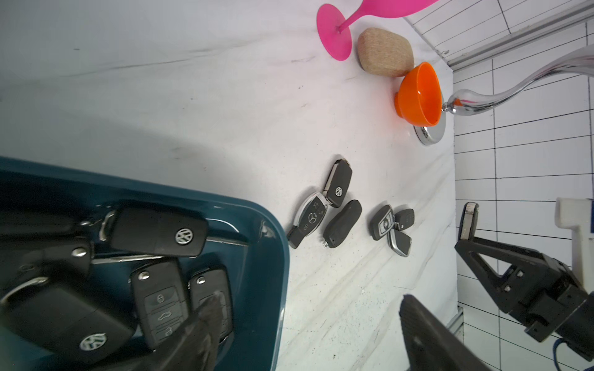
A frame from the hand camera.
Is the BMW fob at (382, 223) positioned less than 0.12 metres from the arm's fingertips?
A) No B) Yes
A)

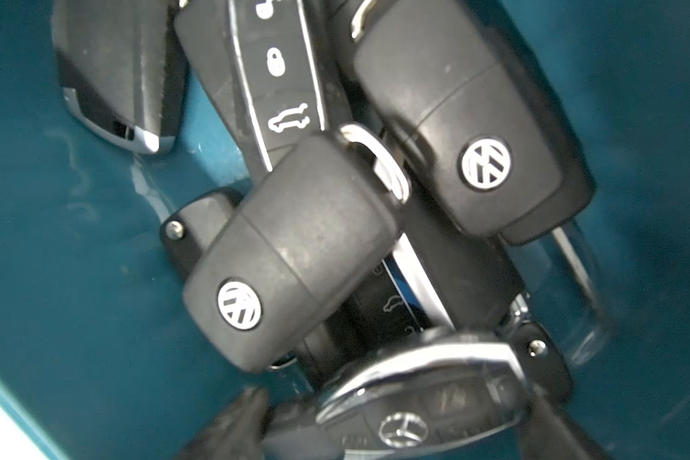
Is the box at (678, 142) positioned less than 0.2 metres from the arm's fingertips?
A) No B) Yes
B)

